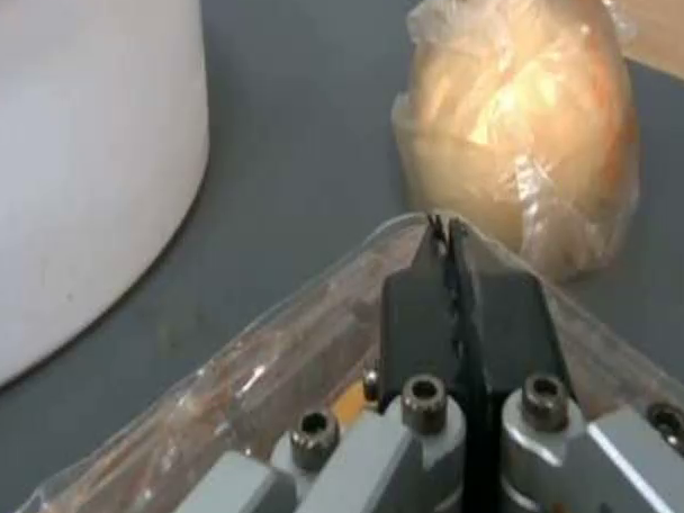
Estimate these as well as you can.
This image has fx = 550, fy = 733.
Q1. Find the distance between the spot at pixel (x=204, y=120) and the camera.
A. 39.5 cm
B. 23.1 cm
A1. B

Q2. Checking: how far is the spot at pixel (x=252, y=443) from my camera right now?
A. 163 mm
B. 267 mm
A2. A

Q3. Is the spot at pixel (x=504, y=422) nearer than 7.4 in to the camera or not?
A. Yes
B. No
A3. A

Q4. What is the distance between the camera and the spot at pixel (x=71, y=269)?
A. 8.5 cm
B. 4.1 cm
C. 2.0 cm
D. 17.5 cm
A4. D

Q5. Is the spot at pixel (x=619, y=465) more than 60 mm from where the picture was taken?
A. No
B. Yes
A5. B

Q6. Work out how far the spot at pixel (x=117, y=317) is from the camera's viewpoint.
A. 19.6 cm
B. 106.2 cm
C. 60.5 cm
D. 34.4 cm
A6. A

